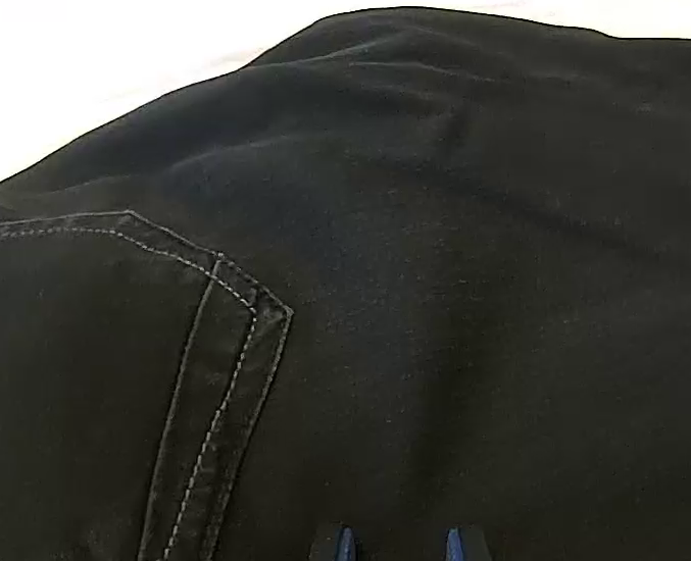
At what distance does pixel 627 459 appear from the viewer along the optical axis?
12.8 centimetres

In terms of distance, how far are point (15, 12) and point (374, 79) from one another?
48.7 cm

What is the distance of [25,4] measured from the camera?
1.754 feet

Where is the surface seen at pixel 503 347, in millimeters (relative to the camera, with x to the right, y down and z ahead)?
(38, 16, 150)

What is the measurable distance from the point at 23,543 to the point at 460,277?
126 millimetres

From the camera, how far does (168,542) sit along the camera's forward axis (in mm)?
123

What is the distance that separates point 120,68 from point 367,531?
0.365 metres

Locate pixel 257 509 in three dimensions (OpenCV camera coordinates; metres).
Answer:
(-0.019, 0.048, 0.127)

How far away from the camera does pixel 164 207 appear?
188 mm

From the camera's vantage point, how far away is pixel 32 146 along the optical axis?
33.1cm

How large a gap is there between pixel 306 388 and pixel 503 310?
5.3 cm

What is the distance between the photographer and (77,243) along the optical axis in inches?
6.90

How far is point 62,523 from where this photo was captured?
0.412 feet

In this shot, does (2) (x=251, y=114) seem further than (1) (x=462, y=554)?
Yes

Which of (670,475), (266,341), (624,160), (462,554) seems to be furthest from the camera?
(624,160)

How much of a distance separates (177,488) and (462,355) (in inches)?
2.87

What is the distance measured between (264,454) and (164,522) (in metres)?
0.027

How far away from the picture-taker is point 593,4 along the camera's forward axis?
44.5 cm

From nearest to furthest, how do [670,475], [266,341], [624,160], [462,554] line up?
[462,554]
[670,475]
[266,341]
[624,160]

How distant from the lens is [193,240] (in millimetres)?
178

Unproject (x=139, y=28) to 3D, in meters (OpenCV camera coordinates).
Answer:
(-0.155, -0.196, 0.439)

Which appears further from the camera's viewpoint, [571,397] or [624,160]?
[624,160]

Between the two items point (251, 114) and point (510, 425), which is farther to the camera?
point (251, 114)
